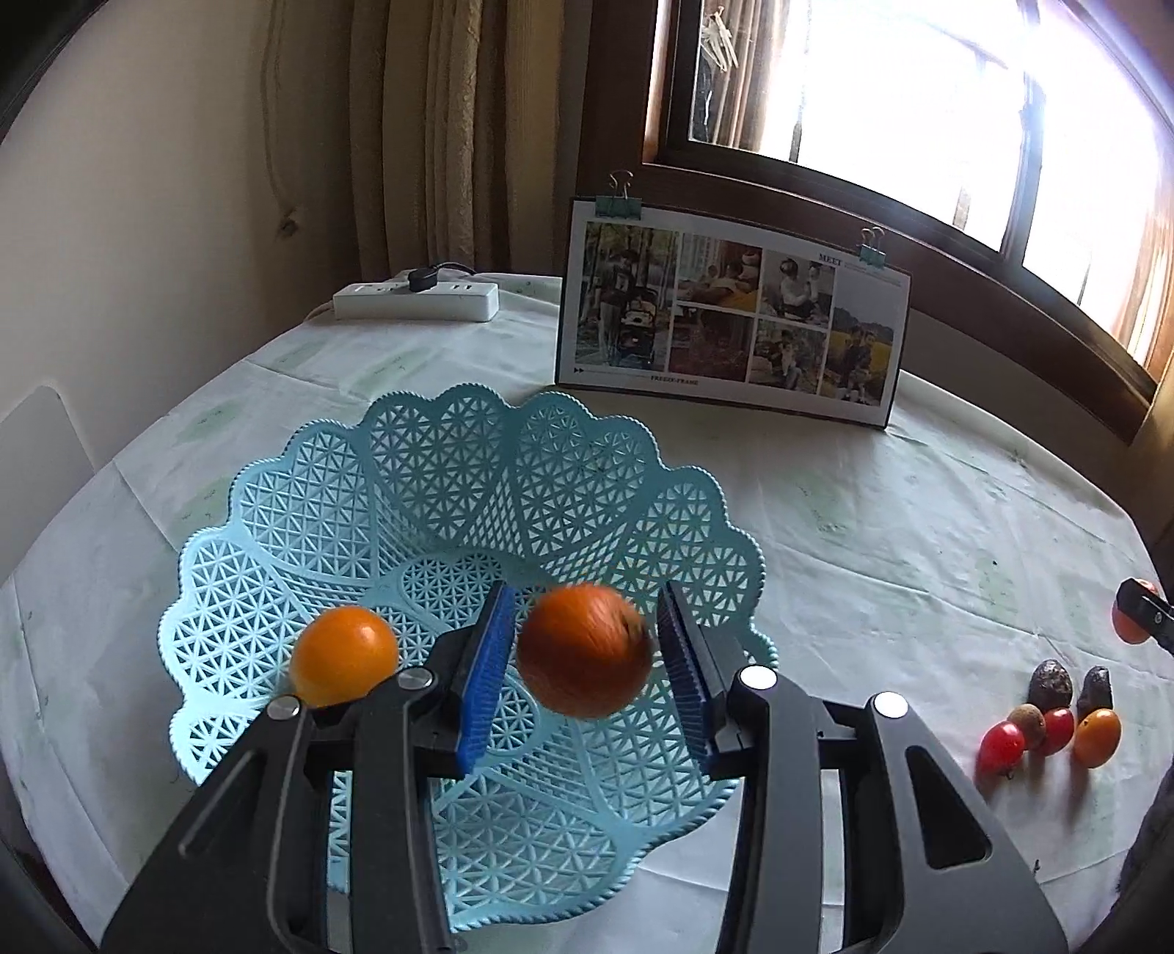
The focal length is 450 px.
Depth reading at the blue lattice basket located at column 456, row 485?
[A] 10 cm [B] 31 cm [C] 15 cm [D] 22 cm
D
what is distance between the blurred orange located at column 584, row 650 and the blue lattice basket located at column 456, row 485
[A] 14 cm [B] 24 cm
A
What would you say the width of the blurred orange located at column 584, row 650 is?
3 cm
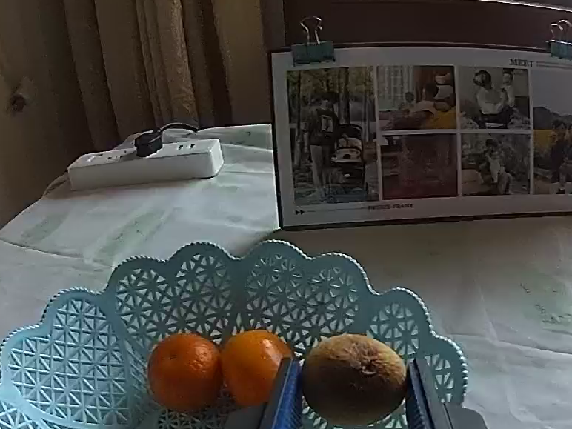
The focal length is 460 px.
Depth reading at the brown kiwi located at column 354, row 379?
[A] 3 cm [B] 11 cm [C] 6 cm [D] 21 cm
B
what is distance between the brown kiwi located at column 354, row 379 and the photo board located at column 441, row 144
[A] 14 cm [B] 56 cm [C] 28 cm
C
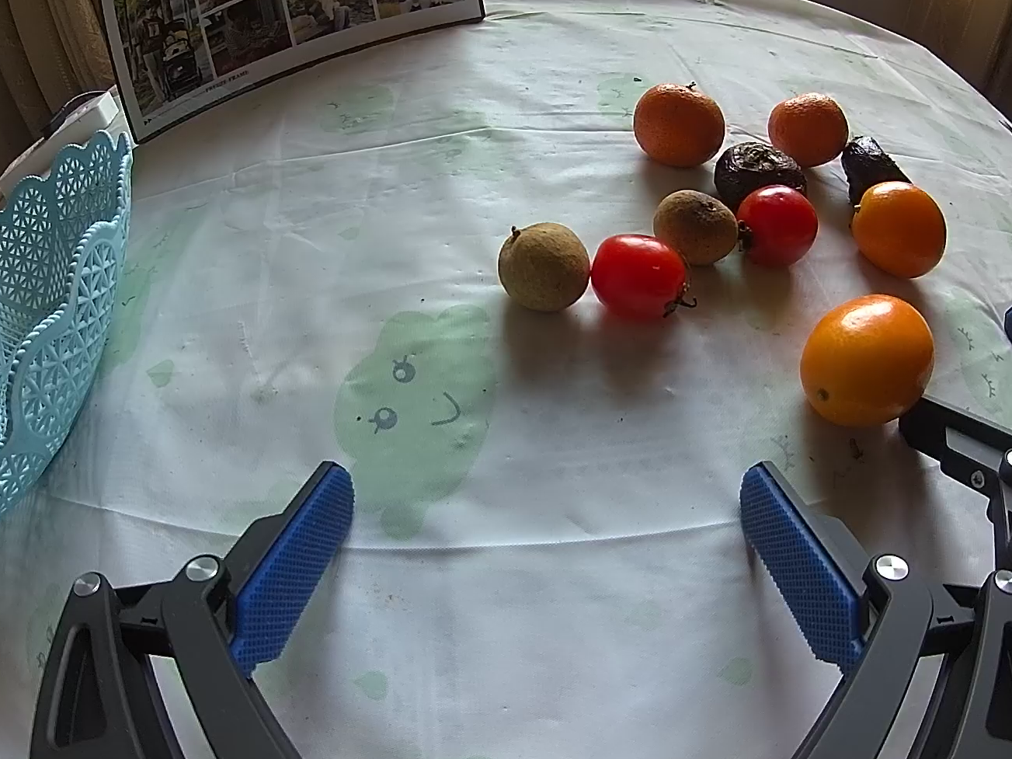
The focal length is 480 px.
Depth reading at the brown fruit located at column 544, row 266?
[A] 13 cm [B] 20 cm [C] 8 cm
A
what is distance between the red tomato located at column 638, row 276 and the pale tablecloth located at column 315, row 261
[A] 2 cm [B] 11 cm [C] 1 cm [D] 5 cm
B
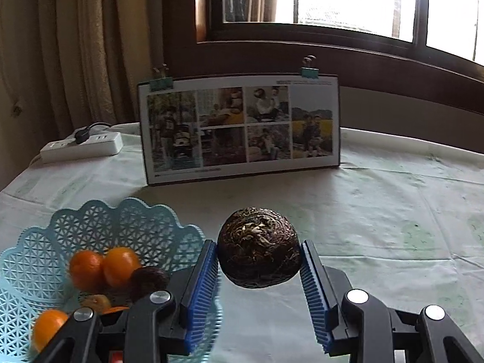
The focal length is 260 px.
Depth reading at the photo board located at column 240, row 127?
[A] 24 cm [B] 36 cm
B
